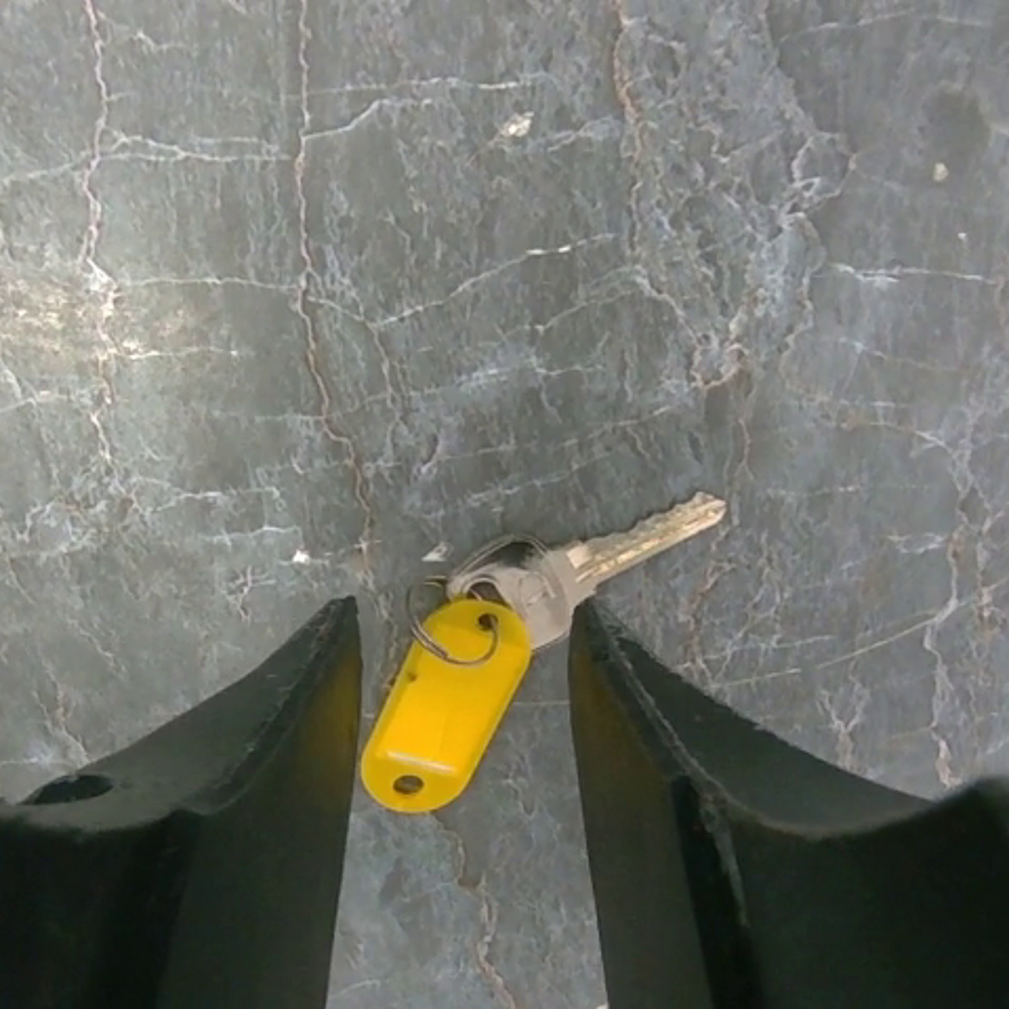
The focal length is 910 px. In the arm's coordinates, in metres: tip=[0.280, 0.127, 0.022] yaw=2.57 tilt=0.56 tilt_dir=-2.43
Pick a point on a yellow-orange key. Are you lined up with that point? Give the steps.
Yellow-orange key: pixel (446, 703)
Spot straight below the gripper: (446, 566)
Gap right in the picture ≈ -0.001 m
Gap up in the picture ≈ -0.026 m
Picture right, in the arm's axes = (cos(yaw), sin(yaw)) = (cos(2.57), sin(2.57)) = (-0.841, 0.541)
Picture up, in the arm's axes = (-sin(yaw), cos(yaw)) = (-0.541, -0.841)
Move = gap right × picture right + gap up × picture up = -0.001 × (-0.841, 0.541) + (-0.026) × (-0.541, -0.841) = (0.015, 0.021) m
Goal = tip + move = (0.280, 0.127) + (0.015, 0.021) = (0.295, 0.148) m
Length of the move = √(0.015² + 0.021²) = 0.026 m
Lined up (within 0.02 m)? 0.026 ≥ 0.02, so no
